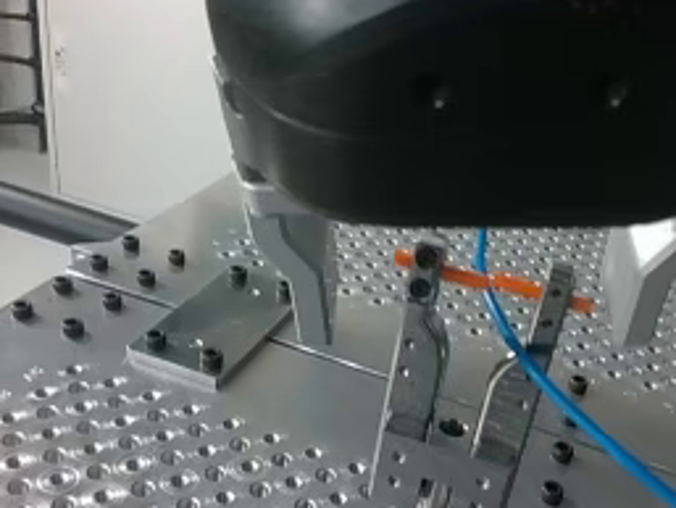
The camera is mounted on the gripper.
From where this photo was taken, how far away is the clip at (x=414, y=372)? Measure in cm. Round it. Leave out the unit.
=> 17
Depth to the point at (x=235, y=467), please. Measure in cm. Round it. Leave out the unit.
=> 33
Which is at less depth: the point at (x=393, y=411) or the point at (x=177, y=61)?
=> point at (x=393, y=411)
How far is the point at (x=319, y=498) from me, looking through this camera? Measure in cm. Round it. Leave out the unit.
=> 32
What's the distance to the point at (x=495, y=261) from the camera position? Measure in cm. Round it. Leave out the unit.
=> 53
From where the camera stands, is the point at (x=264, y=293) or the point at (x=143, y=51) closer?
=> point at (x=264, y=293)
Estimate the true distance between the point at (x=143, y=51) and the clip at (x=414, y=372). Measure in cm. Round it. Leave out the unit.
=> 172
